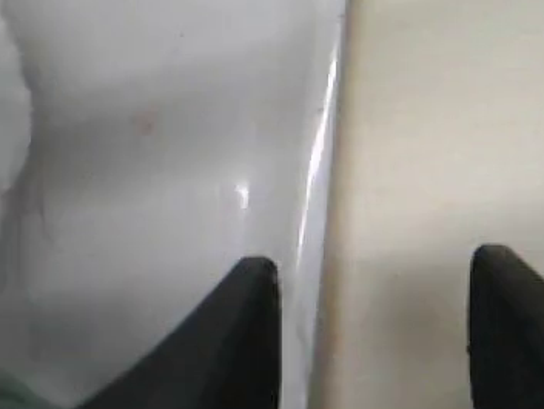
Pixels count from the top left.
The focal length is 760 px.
In camera coordinates, the tray at pixel (161, 20) has a depth of 0.19 m.
The range from the camera to pixel (338, 0) is 0.17 m.
Straight-line distance, the tray at pixel (161, 20) to pixel (446, 76): 0.07 m.
The z-distance from the camera to pixel (455, 338) is 0.16 m.
The distance between the lens and pixel (452, 383) is 0.16 m.
